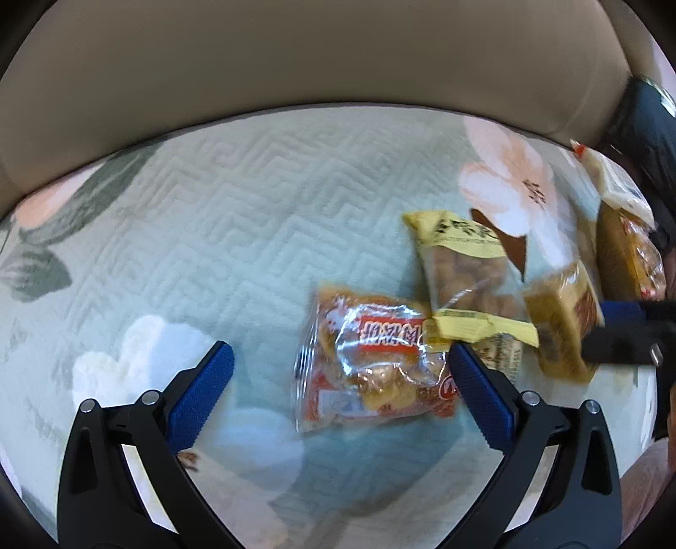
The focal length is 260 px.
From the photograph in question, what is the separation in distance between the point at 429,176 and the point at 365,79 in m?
0.09

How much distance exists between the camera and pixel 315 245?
0.372 feet

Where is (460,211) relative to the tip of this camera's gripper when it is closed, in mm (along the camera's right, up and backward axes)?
(75, 72, -11)

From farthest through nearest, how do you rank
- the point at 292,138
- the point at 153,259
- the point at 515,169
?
the point at 515,169, the point at 292,138, the point at 153,259

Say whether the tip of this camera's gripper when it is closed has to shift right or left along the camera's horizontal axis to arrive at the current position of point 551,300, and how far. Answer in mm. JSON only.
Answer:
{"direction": "right", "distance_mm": 119}

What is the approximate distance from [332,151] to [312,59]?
7.1 centimetres

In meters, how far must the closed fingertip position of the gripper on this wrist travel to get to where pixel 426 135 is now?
0.15

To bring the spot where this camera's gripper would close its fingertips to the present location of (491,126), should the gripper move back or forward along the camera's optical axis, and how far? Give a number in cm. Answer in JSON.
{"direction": "forward", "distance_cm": 5.8}

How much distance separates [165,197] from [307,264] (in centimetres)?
8.4

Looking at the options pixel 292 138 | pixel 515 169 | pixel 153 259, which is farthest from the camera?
pixel 515 169

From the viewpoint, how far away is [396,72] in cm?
14.6

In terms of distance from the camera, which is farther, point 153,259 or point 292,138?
point 292,138

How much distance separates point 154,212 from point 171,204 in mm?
10

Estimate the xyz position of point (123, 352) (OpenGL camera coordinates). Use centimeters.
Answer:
(-9.1, -3.4, -8.0)

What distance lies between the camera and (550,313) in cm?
10.7

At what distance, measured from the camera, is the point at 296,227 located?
0.375ft

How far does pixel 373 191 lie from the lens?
129 mm

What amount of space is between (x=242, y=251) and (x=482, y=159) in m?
0.18

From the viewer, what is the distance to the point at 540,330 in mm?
115

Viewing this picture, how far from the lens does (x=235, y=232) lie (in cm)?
11.0

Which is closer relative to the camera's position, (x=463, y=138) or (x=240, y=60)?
(x=240, y=60)

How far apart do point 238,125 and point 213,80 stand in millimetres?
37

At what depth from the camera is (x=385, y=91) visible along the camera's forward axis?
0.16m

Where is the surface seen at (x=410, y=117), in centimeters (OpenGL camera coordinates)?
(5.4, 11.4, -15.9)

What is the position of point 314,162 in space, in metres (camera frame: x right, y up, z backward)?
(-0.011, 0.058, -0.128)

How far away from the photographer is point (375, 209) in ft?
0.42

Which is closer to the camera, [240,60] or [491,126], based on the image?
[240,60]
